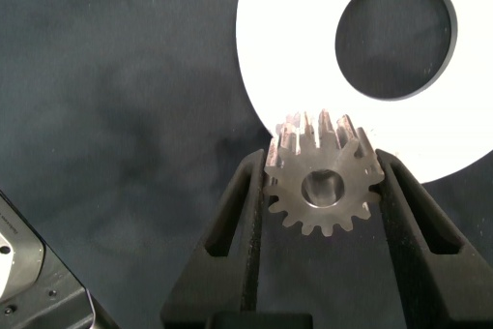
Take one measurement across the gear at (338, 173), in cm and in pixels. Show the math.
Actual size ≈ 3.9 cm
Endpoints: (265, 170), (383, 175)
Size in the image = √((383 - 265)² + (175 - 170)²) = 118 px
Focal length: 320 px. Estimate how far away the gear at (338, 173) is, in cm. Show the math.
Depth = focal length · actual size / size in the image = 320 · 3.9 / 118 = 10.6 cm
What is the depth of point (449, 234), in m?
0.082
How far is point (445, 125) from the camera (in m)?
0.145
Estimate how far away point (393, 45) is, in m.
0.141
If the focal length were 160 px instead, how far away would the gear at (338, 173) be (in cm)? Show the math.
Depth = focal length · actual size / size in the image = 160 · 3.9 / 118 = 5.3 cm
